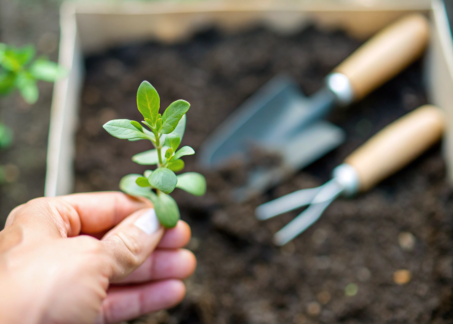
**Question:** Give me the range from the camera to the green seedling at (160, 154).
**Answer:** 11.5 inches.

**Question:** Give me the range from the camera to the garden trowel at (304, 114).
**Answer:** 18.1 inches.

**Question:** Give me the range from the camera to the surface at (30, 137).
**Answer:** 18.3 inches.

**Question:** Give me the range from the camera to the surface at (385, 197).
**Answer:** 16.8 inches.

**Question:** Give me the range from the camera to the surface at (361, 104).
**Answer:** 18.6 inches.

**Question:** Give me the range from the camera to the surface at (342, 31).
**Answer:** 19.0 inches.

